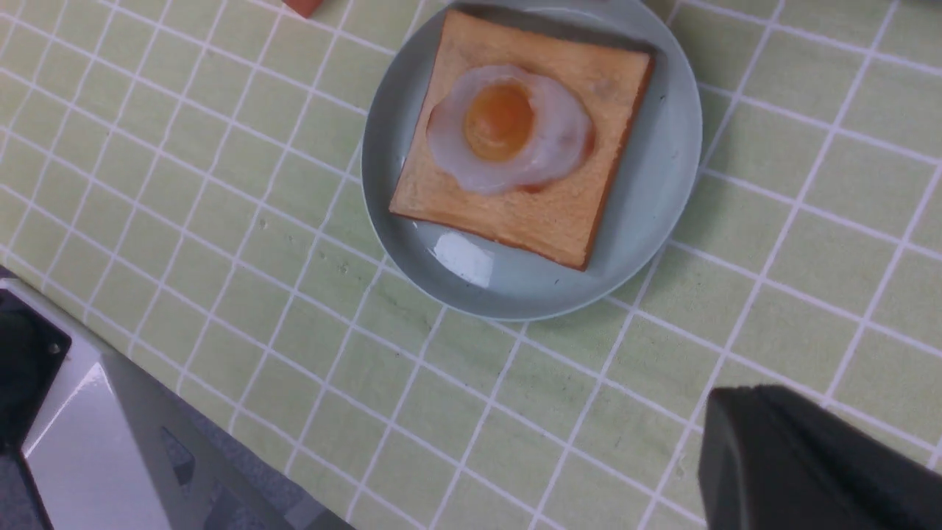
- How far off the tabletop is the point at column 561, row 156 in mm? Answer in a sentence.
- Its height is 26 millimeters.
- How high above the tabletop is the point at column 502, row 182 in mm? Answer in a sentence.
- Its height is 27 millimeters.
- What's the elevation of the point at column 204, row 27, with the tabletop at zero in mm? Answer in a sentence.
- Its height is 0 millimeters.
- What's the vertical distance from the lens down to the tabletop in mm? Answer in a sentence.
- It's 349 millimeters up.
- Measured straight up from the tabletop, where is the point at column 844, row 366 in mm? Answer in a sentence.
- Its height is 0 millimeters.
